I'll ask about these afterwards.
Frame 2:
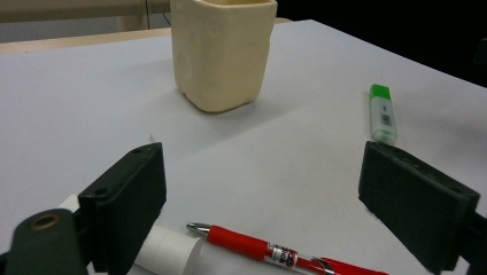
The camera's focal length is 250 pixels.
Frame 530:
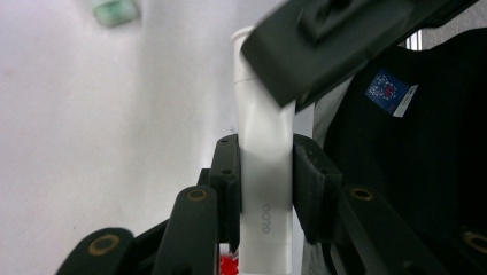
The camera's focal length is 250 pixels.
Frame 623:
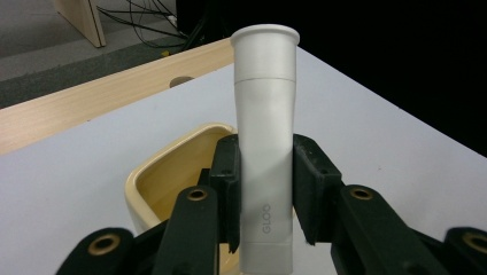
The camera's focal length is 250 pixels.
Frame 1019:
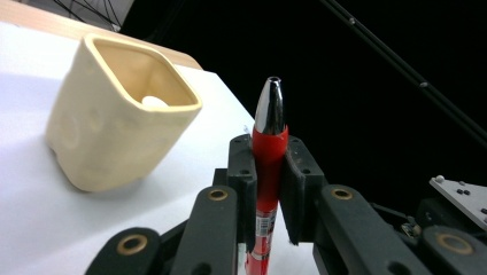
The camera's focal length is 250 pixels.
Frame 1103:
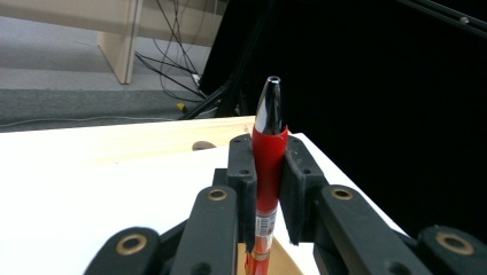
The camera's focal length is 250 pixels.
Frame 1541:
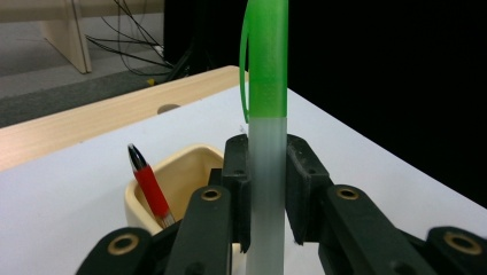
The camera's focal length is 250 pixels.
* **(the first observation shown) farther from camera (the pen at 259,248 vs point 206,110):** point 206,110
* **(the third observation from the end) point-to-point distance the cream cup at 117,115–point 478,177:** 1.26 m
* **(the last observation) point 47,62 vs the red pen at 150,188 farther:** point 47,62
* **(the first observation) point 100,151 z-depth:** 0.21 m
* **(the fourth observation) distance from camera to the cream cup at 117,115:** 0.17 m
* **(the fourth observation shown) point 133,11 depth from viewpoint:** 1.48 m
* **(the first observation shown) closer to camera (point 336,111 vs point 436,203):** point 436,203
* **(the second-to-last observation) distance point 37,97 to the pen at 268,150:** 1.63 m
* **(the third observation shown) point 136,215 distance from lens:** 0.13 m
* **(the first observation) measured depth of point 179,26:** 0.24 m
